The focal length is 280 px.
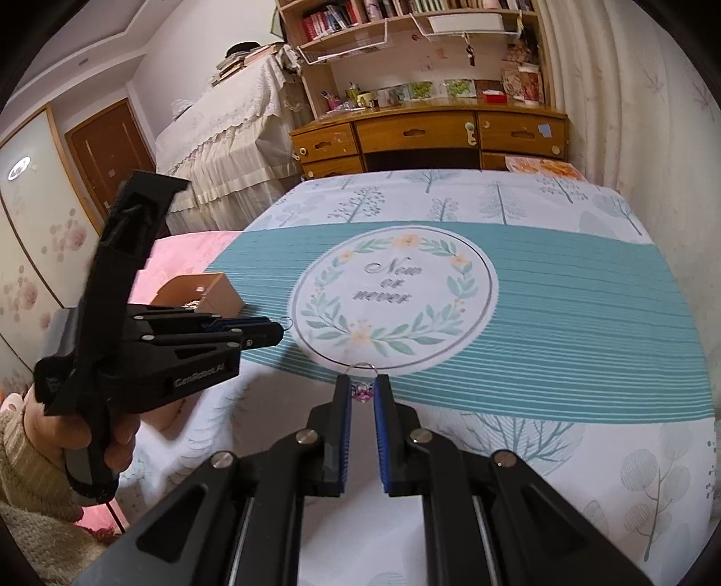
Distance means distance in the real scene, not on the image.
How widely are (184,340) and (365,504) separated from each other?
140 mm

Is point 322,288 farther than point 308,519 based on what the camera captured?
Yes

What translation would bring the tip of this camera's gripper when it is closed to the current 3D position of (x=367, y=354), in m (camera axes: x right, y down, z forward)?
(0.004, -0.003, 0.081)

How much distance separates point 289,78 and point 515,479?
162.3cm

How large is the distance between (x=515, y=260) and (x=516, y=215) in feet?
0.326

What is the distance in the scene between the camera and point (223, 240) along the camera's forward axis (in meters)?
0.793

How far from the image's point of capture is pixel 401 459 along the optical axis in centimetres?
7.1

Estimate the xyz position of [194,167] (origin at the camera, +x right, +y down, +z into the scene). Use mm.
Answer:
(-1073, -916, 1357)

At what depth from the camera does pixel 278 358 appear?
0.755 feet

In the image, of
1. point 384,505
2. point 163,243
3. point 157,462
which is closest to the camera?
point 384,505

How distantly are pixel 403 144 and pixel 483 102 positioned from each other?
41.4 cm

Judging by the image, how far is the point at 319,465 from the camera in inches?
2.88

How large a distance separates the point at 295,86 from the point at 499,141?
1.065 metres

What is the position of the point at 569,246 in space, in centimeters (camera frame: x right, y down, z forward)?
(22.9, -7.1, 23.4)

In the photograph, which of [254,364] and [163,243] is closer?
[254,364]

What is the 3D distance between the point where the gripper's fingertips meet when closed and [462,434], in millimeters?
75

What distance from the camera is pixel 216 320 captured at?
0.603 feet

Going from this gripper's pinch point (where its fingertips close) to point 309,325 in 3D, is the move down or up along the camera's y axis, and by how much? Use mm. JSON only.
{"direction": "up", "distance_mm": 23}

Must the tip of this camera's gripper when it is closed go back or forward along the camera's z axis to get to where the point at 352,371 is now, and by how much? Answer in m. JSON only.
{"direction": "forward", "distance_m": 0.074}

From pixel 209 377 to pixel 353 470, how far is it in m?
0.101

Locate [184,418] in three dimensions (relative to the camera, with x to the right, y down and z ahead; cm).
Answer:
(-16.6, 10.1, 20.6)

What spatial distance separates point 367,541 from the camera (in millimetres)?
116

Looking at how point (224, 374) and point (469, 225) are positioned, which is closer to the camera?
point (224, 374)

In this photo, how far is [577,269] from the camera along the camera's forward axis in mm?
209

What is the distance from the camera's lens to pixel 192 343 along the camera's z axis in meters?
0.134

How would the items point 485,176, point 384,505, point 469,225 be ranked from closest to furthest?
point 384,505, point 469,225, point 485,176

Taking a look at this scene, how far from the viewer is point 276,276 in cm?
32.3
